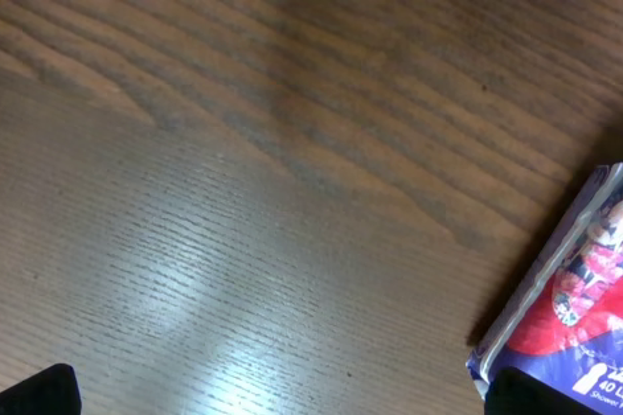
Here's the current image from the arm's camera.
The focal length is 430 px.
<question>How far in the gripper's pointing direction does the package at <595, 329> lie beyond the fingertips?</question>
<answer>The package at <595, 329>: 72 mm.</answer>
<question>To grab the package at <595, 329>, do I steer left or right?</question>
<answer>That's right.</answer>
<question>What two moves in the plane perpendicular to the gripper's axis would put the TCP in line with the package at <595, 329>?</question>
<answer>It's 132 mm right and 39 mm down in the gripper's frame.</answer>
